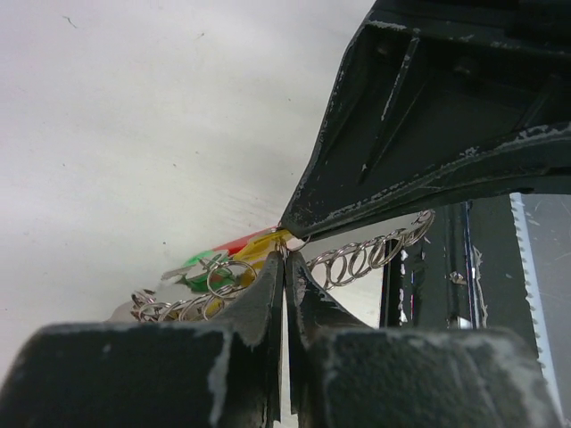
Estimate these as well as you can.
**Please tell me the depth of the point at (22, 209) as seen from the camera.**
around 8.3 inches

**Could you work out the distance between the point at (11, 307) and the point at (539, 296)?**
around 14.5 inches

**When you look at this photo, can you tell me which of the two, the point at (361, 311) or the point at (539, 296), is positioned farther away from the camera that took it?**
the point at (539, 296)

**Is it more than 20 inches from the camera to the point at (107, 209)? Reply YES or NO.**
NO

